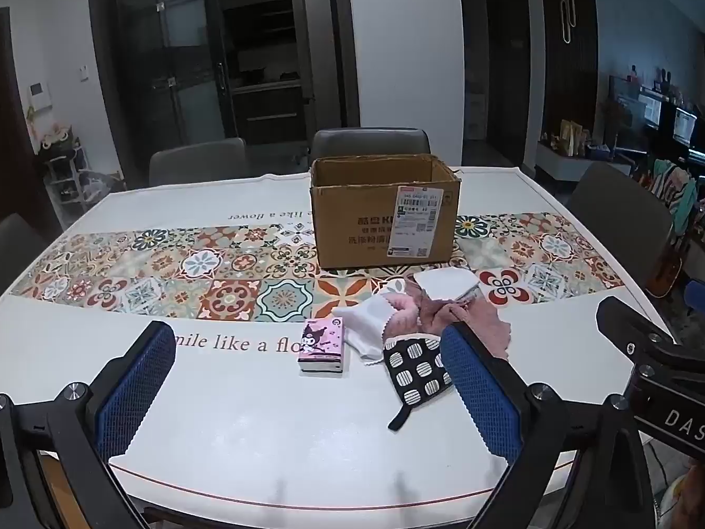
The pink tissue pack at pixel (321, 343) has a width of 2.0 inches.
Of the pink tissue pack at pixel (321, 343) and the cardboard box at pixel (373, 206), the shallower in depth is the pink tissue pack.
